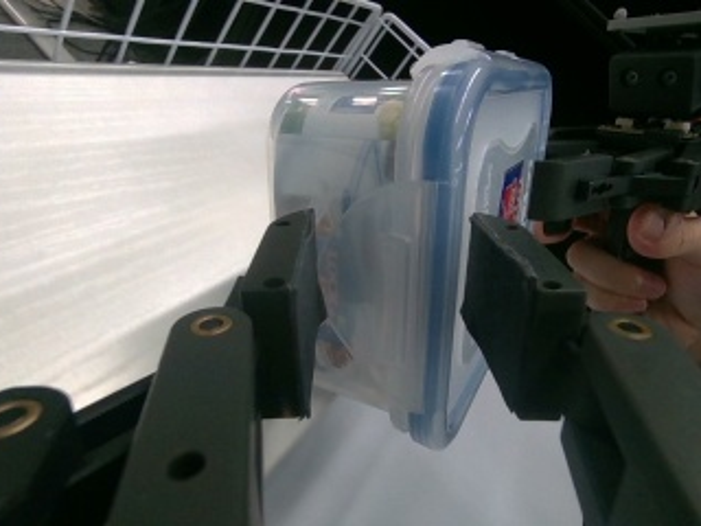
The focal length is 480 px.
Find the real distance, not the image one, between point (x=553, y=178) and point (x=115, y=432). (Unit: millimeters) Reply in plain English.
Close to 161 mm.
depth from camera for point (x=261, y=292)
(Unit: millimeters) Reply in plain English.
79 mm from the camera.
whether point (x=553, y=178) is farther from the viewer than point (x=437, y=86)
yes
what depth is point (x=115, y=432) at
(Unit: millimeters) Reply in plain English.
I'd say 69 mm.
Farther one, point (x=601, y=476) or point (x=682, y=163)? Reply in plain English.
Point (x=682, y=163), by depth.
